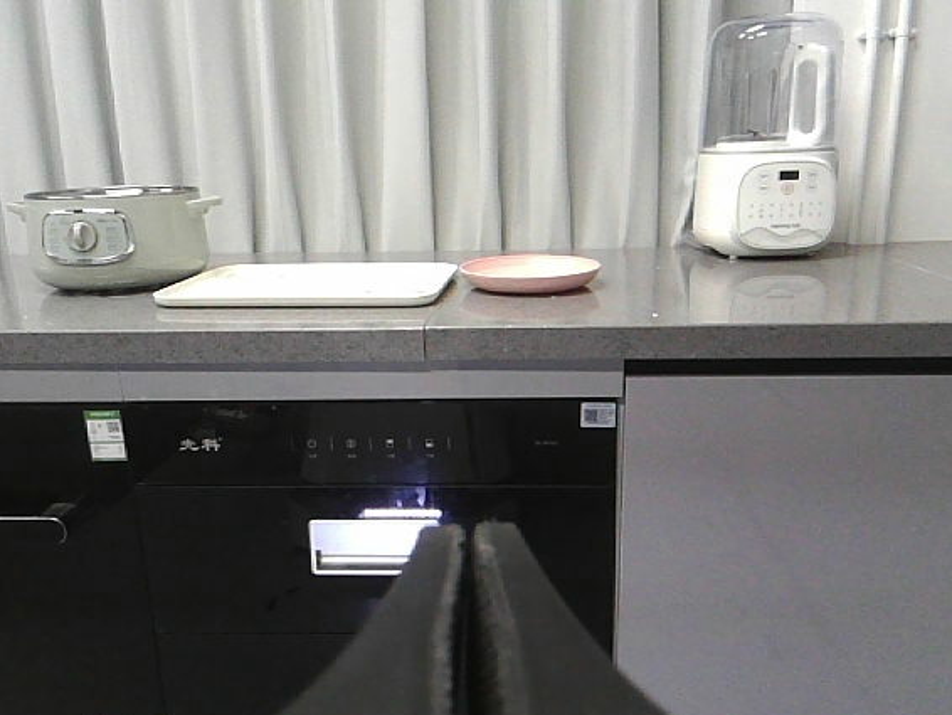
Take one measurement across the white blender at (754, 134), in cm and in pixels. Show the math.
Physical span ≈ 22.3 cm
Edges: (704, 133), (833, 137)
Span in pixels = √((833 - 704)² + (137 - 133)²) = 129 px
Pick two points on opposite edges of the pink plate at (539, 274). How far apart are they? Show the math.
Physical span ≈ 19.0 cm
Edges: (461, 274), (596, 274)
Span in pixels = 596 - 461 = 135 px
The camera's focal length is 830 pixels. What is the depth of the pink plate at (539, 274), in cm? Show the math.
Distance = focal length · physical span / span in pixels = 830 · 19.0 / 135 = 116.8 cm
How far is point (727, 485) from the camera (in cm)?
96.8
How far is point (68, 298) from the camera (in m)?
1.175
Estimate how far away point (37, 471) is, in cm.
104.6
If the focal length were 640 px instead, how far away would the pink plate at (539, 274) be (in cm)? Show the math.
Distance = focal length · physical span / span in pixels = 640 · 19.0 / 135 = 90.1 cm
